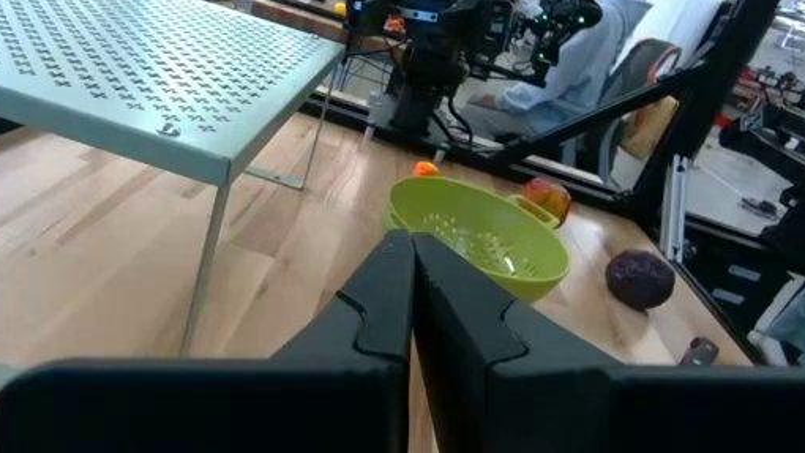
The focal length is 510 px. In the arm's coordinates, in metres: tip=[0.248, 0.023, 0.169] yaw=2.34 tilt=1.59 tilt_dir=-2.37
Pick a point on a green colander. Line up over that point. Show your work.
Green colander: pixel (488, 229)
Spot straight below the gripper: below the image
Error right in the image ≈ 0.140 m
Error up in the image ≈ 0.321 m
Image right, in the arm's axes = (cos(yaw), sin(yaw)) = (cos(2.34), sin(2.34)) = (-0.696, 0.718)
Image up, in the arm's axes = (-sin(yaw), cos(yaw)) = (-0.718, -0.696)
Move = error right · image right + error up · image up = 0.140 · (-0.696, 0.718) + 0.321 · (-0.718, -0.696) = (-0.328, -0.123) m
Goal = tip + move = (0.248, 0.023) + (-0.328, -0.123) = (-0.080, -0.100) m
Distance to move = √((-0.328)² + (-0.123)²) = 0.350 m
Lined up before moving (within 0.02 m)? 0.350 ≥ 0.02, so no
